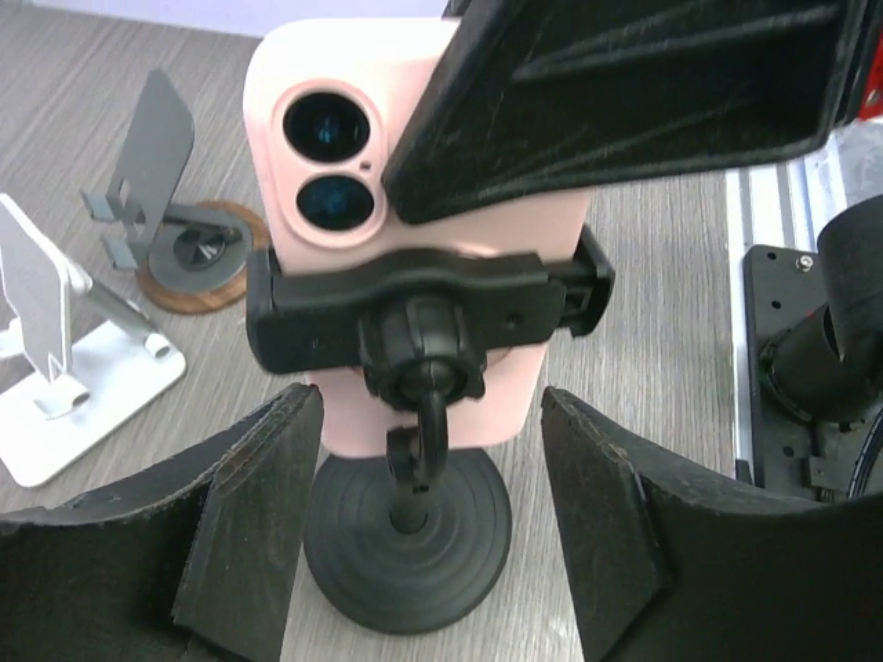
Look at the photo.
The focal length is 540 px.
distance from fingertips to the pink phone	8.3 centimetres
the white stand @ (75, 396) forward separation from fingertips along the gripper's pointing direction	7.3 centimetres
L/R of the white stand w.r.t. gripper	left
